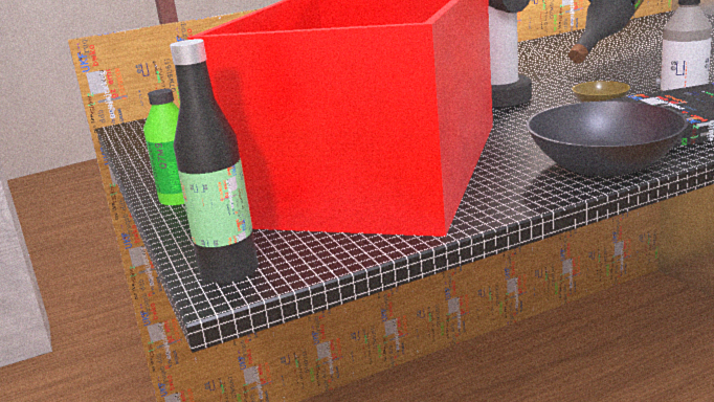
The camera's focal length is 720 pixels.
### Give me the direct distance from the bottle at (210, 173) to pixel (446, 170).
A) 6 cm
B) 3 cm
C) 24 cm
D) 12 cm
C

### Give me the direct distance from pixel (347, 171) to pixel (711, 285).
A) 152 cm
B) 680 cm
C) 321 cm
A

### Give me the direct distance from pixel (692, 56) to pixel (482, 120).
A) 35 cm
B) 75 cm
A

